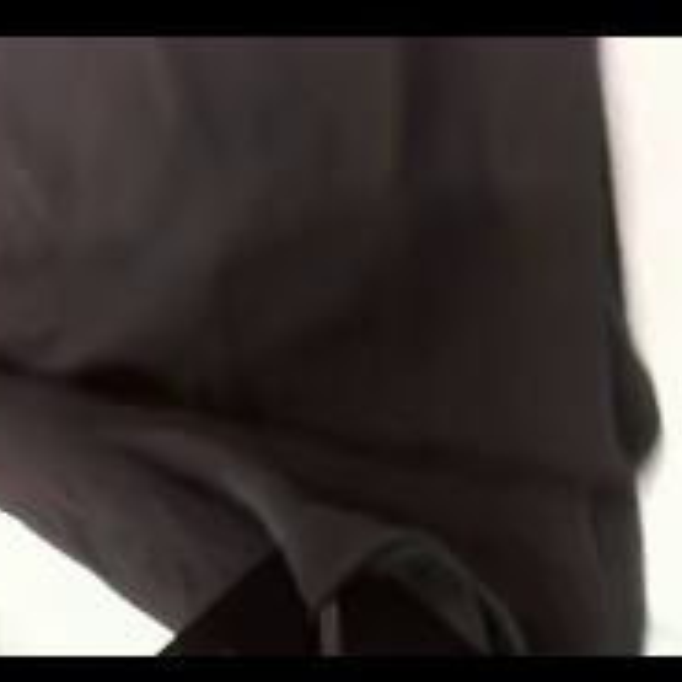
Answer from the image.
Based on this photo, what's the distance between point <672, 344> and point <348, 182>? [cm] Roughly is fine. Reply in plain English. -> They're about 9 cm apart.
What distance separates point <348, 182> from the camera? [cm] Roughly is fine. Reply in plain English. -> 22 cm.
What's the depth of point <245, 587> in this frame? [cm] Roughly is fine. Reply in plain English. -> 15 cm.
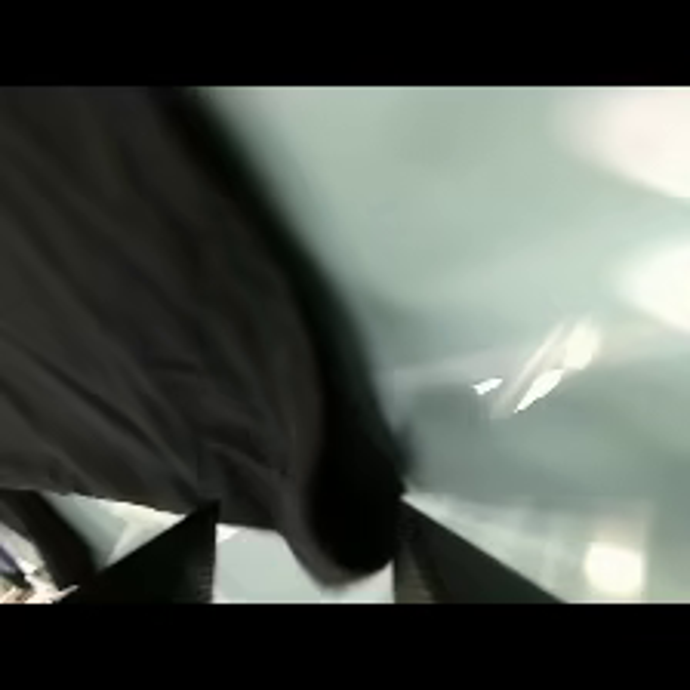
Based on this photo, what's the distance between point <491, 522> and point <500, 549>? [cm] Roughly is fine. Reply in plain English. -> They're about 1 cm apart.
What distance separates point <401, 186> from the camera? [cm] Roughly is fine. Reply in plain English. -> 12 cm.
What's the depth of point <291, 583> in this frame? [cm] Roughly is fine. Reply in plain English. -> 29 cm.
